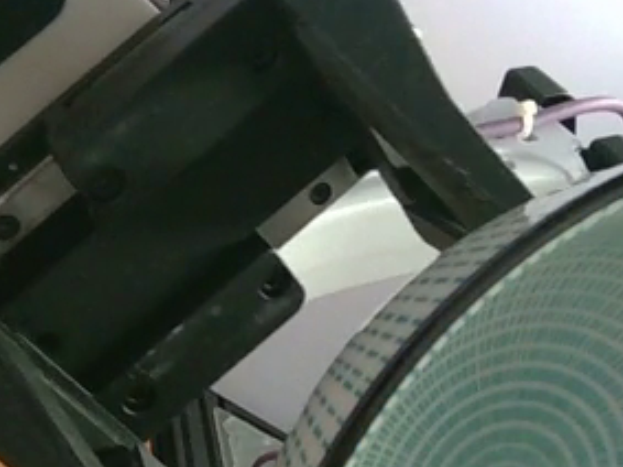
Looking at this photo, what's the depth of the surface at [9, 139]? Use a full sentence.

Seen from the camera, the surface at [9, 139] lies at a depth of 176 mm.

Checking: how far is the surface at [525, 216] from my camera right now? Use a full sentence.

The distance between the lens and the surface at [525, 216] is 91 mm.

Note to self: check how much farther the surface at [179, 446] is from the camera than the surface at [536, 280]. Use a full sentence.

Along the viewing axis, the surface at [179, 446] lies beyond the surface at [536, 280] by 657 mm.

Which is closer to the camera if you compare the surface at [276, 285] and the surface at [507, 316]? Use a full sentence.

Of the surface at [276, 285] and the surface at [507, 316], nearest the camera position is the surface at [507, 316].

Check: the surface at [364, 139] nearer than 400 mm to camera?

yes

